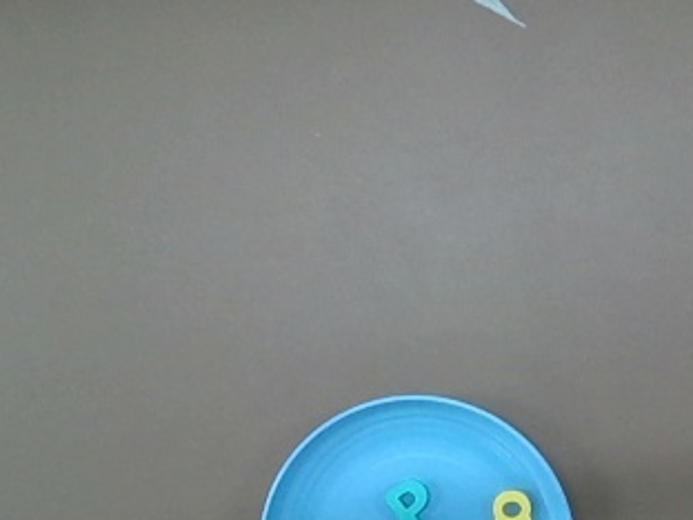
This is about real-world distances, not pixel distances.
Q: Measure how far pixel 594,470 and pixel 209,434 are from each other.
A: 25.0 cm.
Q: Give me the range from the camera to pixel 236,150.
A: 58.1 cm.
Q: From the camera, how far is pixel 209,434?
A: 56.8 cm.
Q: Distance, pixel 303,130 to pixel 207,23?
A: 9.3 cm.
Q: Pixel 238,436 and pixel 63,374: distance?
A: 12.3 cm.
